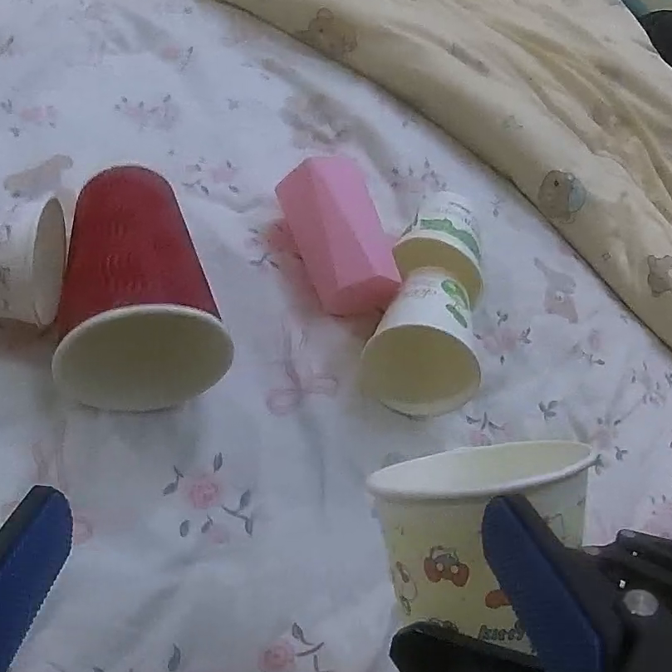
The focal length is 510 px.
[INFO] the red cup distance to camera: 22 centimeters
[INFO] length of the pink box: 11 centimeters
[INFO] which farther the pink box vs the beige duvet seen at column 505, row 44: the beige duvet
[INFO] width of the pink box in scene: 6 centimeters
